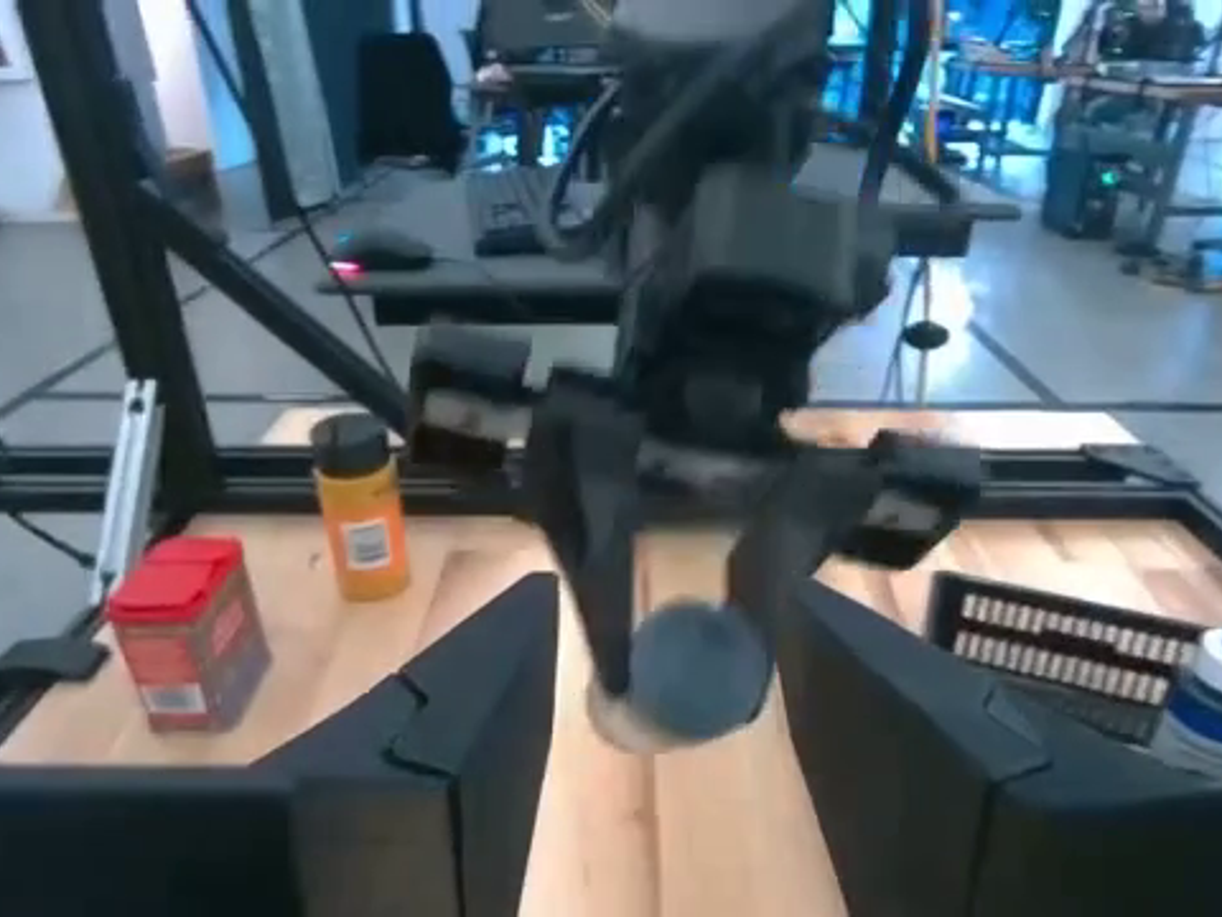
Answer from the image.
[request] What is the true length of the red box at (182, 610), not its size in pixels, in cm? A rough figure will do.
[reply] 10 centimeters.
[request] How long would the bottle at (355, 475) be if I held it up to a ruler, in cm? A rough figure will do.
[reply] 12 centimeters.
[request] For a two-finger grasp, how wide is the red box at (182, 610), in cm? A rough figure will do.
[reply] 7 centimeters.
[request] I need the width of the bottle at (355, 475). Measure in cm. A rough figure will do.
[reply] 5 centimeters.
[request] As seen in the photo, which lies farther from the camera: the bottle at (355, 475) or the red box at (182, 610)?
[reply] The bottle.
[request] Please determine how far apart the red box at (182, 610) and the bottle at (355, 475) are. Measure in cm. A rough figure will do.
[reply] 12 centimeters.
